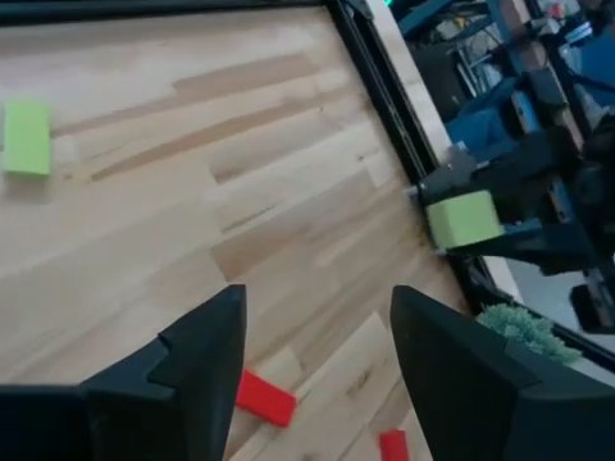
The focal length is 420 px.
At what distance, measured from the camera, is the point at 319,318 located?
1.524 ft

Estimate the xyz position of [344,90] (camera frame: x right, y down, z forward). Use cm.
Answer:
(5.2, -20.3, 60.4)

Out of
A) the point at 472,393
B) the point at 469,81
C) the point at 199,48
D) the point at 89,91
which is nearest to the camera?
the point at 472,393

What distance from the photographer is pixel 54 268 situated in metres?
0.302

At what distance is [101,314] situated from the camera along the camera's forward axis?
12.46 inches

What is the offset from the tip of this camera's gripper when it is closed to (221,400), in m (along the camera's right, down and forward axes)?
(-0.021, 0.012, -0.033)

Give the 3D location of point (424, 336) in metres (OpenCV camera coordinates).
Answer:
(0.024, 0.022, 0.088)

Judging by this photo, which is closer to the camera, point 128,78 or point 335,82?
point 128,78

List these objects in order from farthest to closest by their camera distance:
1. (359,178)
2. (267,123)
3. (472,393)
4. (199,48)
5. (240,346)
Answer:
(359,178)
(267,123)
(199,48)
(240,346)
(472,393)

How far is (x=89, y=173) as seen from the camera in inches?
13.25

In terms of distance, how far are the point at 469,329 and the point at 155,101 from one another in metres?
0.389

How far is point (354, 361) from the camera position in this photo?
48.4 centimetres

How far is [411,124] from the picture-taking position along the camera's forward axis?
2.204 ft

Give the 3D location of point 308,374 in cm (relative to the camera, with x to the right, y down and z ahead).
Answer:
(0.0, 15.2, 43.5)

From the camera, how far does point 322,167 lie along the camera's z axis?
531mm

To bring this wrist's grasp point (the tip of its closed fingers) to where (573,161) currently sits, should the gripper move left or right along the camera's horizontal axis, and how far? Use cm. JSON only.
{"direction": "right", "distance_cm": 19.5}

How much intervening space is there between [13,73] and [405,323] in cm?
36.7

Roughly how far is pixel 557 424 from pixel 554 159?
32.8 centimetres

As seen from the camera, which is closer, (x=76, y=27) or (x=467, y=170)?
(x=76, y=27)

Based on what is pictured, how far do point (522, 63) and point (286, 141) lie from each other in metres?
1.251

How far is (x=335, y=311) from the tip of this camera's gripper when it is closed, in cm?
38.2

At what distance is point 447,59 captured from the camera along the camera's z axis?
7.752ft

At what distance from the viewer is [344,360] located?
47.4 cm

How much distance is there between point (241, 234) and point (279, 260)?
53 millimetres

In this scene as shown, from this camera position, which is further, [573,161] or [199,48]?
[199,48]

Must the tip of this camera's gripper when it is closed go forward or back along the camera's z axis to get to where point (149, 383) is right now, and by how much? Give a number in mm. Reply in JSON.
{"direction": "back", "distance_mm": 52}

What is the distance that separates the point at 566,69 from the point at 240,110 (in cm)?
140.3
